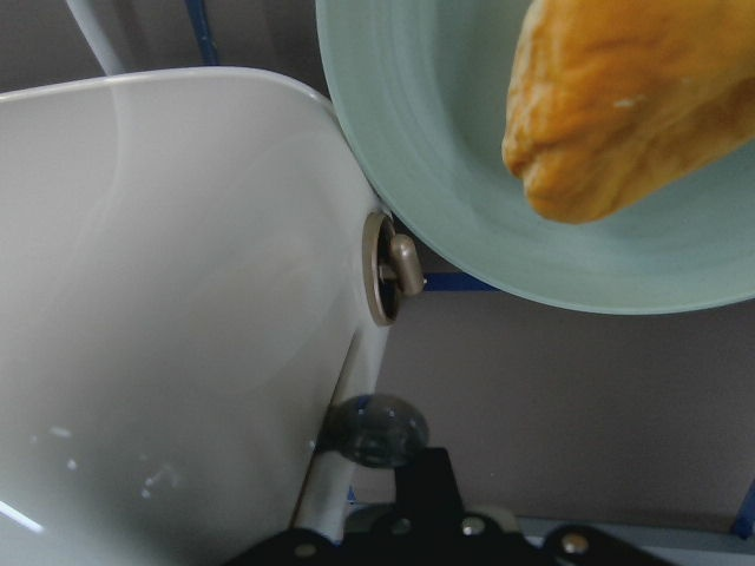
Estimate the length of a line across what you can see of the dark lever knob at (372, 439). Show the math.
Actual size ≈ 2.0 cm
Endpoints: (366, 467), (383, 393)
Size in the image = √((383 − 366)² + (467 − 393)²) = 76 px
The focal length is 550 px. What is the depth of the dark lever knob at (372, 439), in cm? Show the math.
Depth = focal length × actual size / size in the image = 550 × 2.0 / 76 = 14.5 cm
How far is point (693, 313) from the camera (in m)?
0.228
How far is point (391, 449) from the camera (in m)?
0.143
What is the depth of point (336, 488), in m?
0.143
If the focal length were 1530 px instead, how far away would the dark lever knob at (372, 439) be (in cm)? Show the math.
Depth = focal length × actual size / size in the image = 1530 × 2.0 / 76 = 40.3 cm
